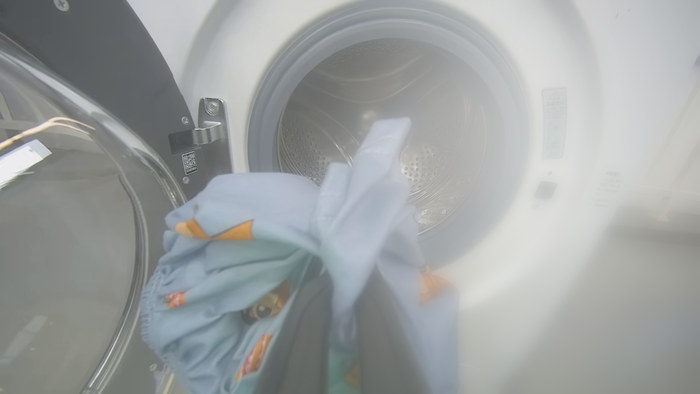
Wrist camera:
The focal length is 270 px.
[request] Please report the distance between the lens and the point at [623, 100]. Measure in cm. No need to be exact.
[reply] 26 cm
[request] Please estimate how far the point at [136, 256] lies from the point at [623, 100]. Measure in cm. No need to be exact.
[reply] 48 cm
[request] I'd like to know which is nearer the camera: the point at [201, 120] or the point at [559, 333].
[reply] The point at [201, 120]
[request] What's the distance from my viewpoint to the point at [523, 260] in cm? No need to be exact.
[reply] 36 cm
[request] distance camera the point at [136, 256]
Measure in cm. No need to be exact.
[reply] 22 cm
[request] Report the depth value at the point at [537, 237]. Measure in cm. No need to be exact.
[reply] 35 cm
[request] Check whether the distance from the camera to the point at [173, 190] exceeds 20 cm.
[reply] Yes
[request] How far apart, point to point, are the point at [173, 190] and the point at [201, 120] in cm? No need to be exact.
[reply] 9 cm
